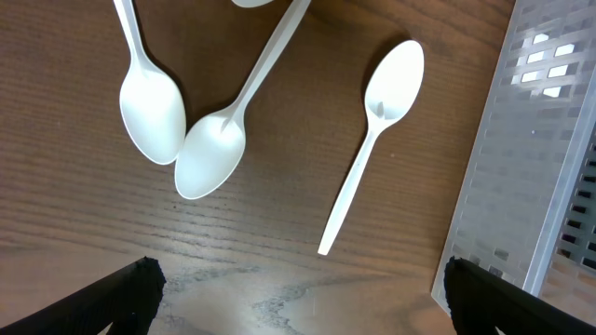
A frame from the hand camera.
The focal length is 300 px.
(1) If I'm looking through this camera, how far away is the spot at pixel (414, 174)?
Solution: about 24.3 cm
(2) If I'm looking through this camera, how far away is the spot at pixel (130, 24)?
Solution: about 18.4 cm
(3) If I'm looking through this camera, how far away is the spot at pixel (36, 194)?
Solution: about 19.1 cm
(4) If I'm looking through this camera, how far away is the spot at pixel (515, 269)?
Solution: about 18.7 cm
